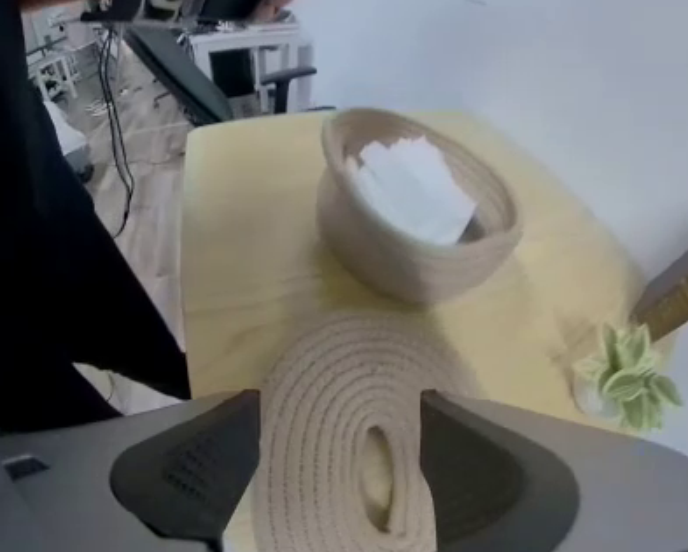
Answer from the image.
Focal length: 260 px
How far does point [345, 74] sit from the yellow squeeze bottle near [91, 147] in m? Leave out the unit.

Not in frame

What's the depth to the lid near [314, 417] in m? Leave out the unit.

0.171

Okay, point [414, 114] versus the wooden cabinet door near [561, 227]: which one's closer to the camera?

Wooden cabinet door not visible

